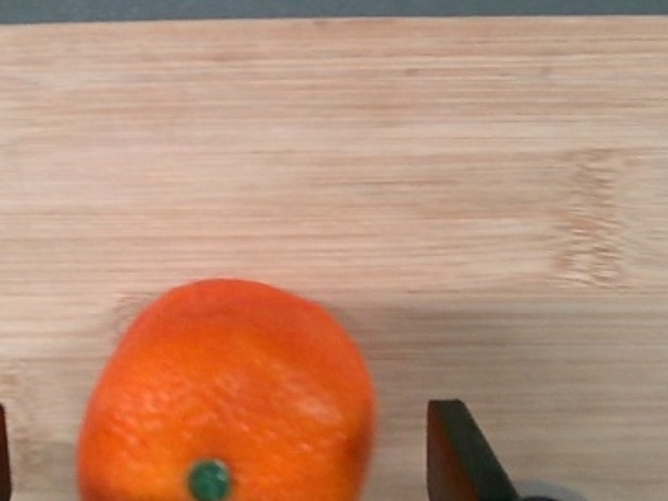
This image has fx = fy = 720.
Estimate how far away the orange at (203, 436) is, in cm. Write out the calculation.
Real span ≈ 6.1 cm
Endpoints: (90, 404), (363, 482)
Apparent span = sqrt((363 - 90)^2 + (482 - 404)^2) = 284 px
Depth = focal length * real span / apparent span = 720 * 6.1 / 284 = 15.5 cm
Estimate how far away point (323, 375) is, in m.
0.15
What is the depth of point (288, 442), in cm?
14.3
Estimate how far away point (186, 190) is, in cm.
19.3
